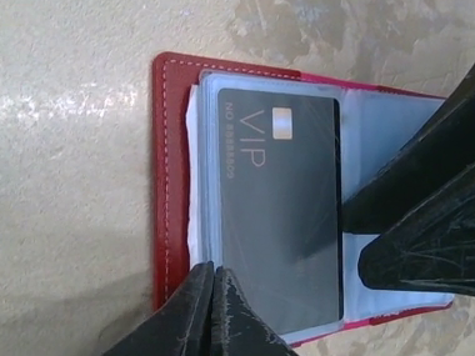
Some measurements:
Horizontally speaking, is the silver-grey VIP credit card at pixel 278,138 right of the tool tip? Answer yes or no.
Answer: Yes
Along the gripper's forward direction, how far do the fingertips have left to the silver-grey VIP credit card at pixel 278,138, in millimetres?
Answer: 53
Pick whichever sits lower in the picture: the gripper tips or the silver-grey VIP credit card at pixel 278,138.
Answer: The gripper tips
